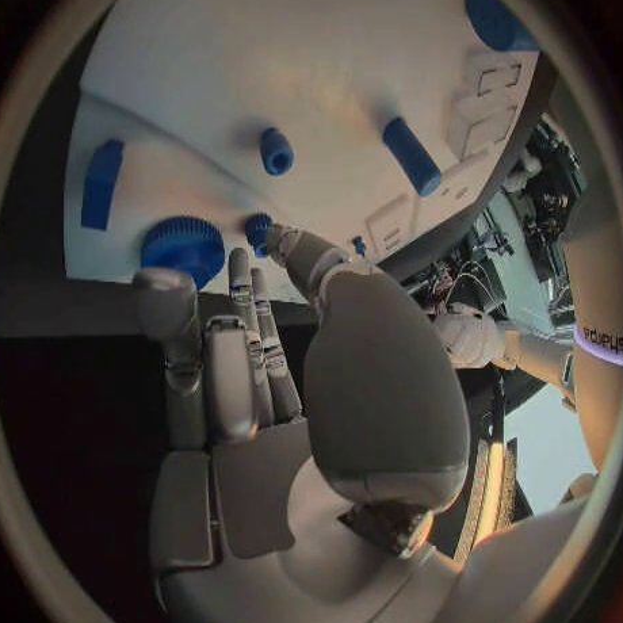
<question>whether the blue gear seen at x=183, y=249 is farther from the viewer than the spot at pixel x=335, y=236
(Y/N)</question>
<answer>N</answer>
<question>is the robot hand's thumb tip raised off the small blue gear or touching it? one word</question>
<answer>Touching</answer>
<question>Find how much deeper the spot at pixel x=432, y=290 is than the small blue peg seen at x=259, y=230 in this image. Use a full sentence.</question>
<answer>Compared with the small blue peg seen at x=259, y=230, the spot at pixel x=432, y=290 is farther from the lens by 125.5 centimeters.</answer>
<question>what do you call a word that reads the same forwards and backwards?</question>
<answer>It's called a palindrome.</answer>
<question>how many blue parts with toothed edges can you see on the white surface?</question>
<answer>two</answer>
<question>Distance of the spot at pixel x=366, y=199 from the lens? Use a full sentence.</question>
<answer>The range from the camera to the spot at pixel x=366, y=199 is 15.2 centimeters.</answer>
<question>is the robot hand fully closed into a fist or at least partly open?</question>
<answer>partly open</answer>
